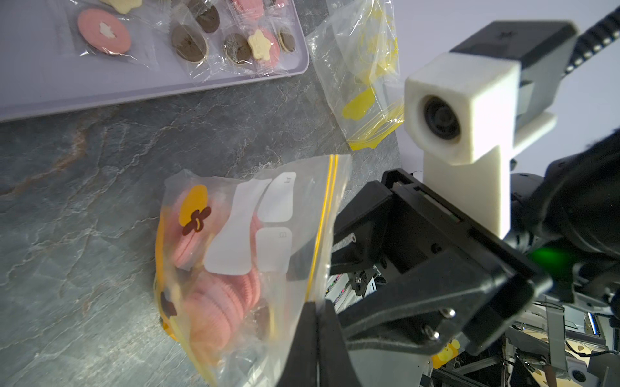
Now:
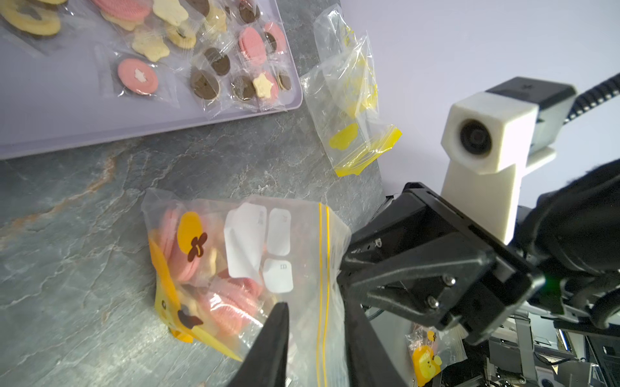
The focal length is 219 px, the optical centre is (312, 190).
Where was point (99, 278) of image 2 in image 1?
[76, 265]
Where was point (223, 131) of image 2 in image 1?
[216, 100]
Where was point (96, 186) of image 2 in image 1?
[65, 163]
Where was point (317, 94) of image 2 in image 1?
[327, 57]
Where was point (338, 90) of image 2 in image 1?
[351, 49]
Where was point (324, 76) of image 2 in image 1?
[334, 35]
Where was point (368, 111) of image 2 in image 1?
[386, 72]
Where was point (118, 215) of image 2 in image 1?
[94, 196]
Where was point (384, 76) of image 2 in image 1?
[405, 35]
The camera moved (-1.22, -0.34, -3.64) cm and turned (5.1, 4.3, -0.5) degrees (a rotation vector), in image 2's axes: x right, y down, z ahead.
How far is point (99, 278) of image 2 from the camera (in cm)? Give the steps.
In image 1: (76, 265)
Lens distortion: small
With the camera's turn undone = (76, 265) rotated by (-5.1, -4.3, 0.5) degrees = (26, 293)
Shift in x = 26 - 99 = -73 px
Pixels from centre = 26 - 312 = -286 px
Depth = (focal length * move right - pixels from centre * move ahead) / shift = (219 * (-1.22) - (-286) * (-3.64)) / (-73) = (-267.18 - 1041.04) / (-73) = -1308.22 / (-73) = 17.9 cm
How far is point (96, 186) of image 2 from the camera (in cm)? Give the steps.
In image 1: (65, 163)
Lens distortion: small
With the camera's turn undone = (65, 163) rotated by (-5.1, -4.3, 0.5) degrees = (27, 179)
Shift in x = 27 - 96 = -69 px
Pixels from centre = 27 - 312 = -285 px
Depth = (focal length * move right - pixels from centre * move ahead) / shift = (219 * (-1.22) - (-285) * (-3.64)) / (-69) = (-267.18 - 1037.4) / (-69) = -1304.58 / (-69) = 18.9 cm
